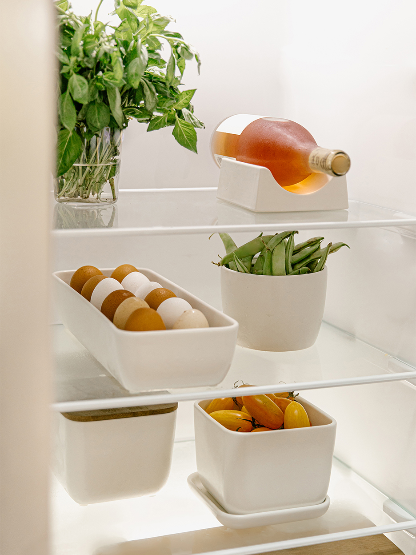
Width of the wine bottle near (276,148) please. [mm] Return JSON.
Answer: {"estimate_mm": 71}
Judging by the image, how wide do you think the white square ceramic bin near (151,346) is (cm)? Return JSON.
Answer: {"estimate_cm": 13.3}
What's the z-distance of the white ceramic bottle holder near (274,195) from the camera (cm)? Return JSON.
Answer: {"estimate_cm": 118.9}
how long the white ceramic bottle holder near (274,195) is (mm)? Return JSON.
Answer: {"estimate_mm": 160}
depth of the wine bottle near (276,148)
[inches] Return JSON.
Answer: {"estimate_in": 47.7}
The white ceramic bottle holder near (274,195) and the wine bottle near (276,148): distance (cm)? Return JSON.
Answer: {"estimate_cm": 6.4}
